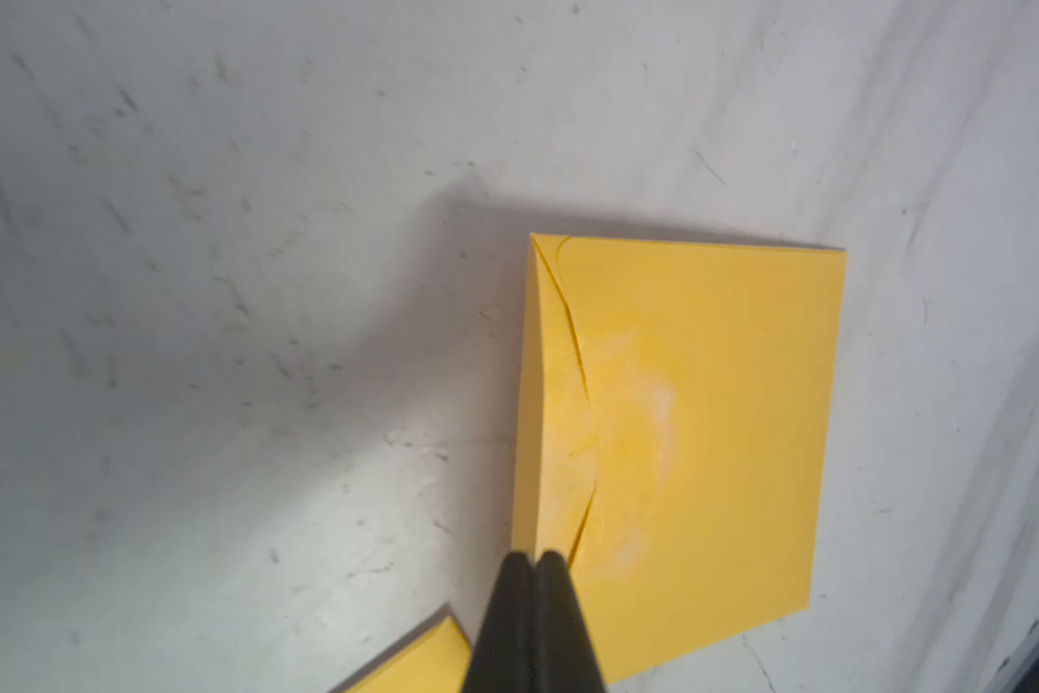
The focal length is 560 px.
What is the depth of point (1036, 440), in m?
0.219
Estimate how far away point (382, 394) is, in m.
0.130
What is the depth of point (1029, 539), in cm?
22.4
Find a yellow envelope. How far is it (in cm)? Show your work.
Pixel: (679, 341)
Edges: (658, 663), (688, 244)
Size in the image = sqrt((688 - 658)^2 + (663 - 244)^2) = 420 px
True size ≈ 9.9 cm
Distance from the camera = focal length * true size / size in the image = 560 * 9.9 / 420 = 13.2 cm
